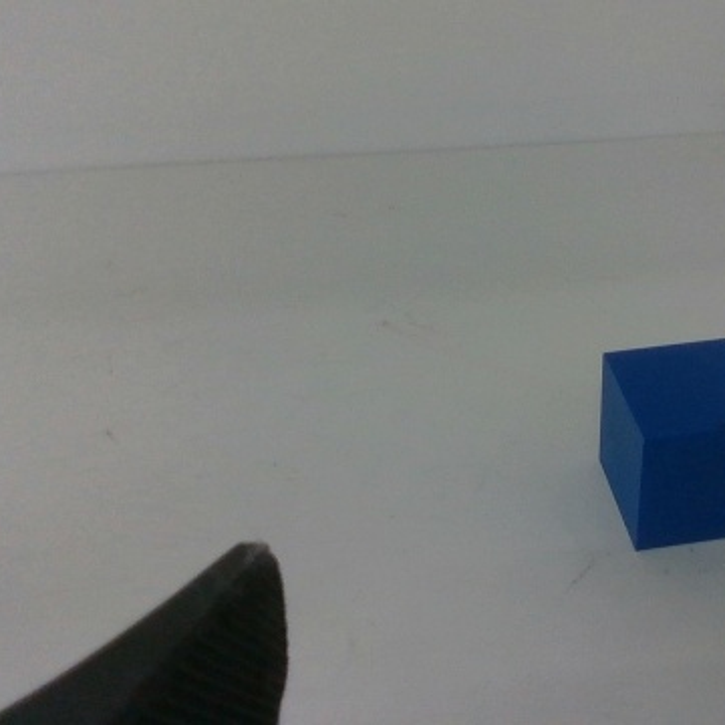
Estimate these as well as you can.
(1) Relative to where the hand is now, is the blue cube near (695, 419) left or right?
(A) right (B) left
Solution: A
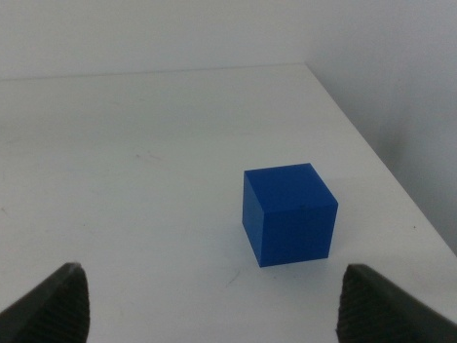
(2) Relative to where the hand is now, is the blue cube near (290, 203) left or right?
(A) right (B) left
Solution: A
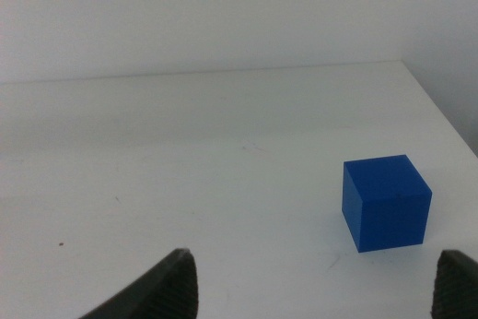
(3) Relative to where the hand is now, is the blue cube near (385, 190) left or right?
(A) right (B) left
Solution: A
